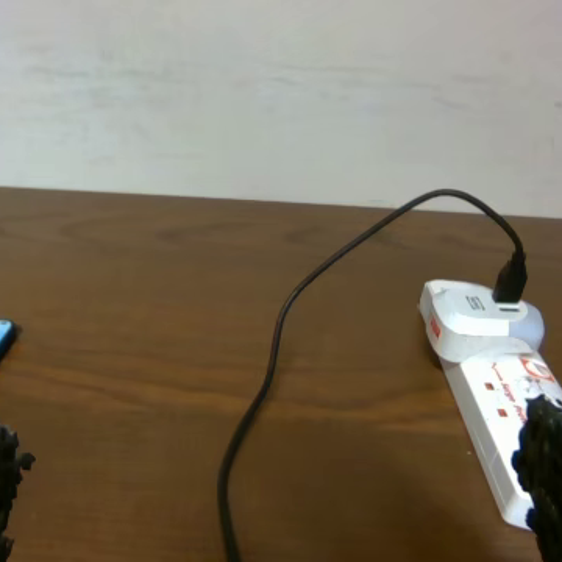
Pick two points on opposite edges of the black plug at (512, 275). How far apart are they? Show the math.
Actual span ≈ 3.2 cm
Opposite edges: (504, 301), (520, 254)
Span in the image = sqrt((520 - 504)^2 + (301 - 254)^2) = 50 px
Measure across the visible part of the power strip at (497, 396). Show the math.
Actual span ≈ 6.5 cm
Opposite edges: (460, 412), (551, 375)
Span in the image = sqrt((551 - 460)^2 + (412 - 375)^2) = 98 px
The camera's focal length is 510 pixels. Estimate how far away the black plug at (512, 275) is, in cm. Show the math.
Depth = focal length * actual span / span in the image = 510 * 3.2 / 50 = 32.6 cm
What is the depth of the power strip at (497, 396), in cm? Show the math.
Depth = focal length * actual span / span in the image = 510 * 6.5 / 98 = 33.8 cm
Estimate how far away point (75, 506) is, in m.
0.264
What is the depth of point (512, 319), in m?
0.324
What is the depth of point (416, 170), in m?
0.580
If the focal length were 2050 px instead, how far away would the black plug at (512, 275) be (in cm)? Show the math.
Depth = focal length * actual span / span in the image = 2050 * 3.2 / 50 = 131.2 cm
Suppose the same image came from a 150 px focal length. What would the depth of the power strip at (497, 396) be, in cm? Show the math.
Depth = focal length * actual span / span in the image = 150 * 6.5 / 98 = 9.9 cm
